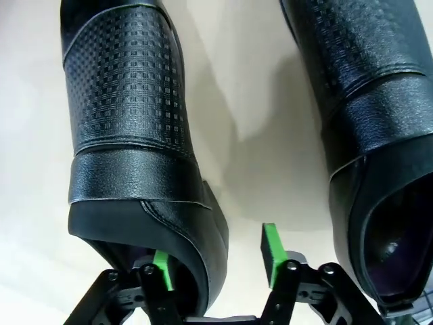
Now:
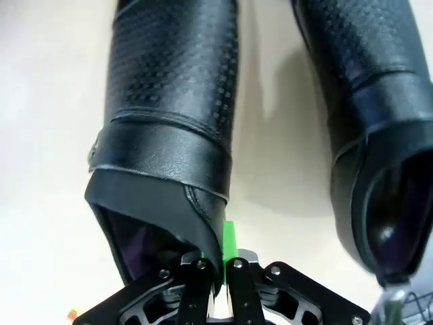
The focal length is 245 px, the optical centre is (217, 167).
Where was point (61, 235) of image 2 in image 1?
[58, 249]
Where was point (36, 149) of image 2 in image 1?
[27, 166]
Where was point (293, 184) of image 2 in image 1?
[289, 197]
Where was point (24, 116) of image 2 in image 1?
[12, 133]
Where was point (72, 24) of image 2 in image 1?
[49, 39]
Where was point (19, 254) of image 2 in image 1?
[21, 266]
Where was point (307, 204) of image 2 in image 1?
[305, 218]
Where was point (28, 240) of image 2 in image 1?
[29, 253]
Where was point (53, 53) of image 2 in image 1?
[34, 69]
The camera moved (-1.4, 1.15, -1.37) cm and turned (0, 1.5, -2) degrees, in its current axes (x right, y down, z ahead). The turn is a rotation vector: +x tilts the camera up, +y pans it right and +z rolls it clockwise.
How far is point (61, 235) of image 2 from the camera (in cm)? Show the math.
In image 1: (58, 249)
Lens distortion: too large to triangulate
Depth ≈ 30.2 cm
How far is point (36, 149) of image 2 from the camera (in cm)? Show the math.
In image 1: (27, 166)
Lens distortion: too large to triangulate
Depth ≈ 23.0 cm
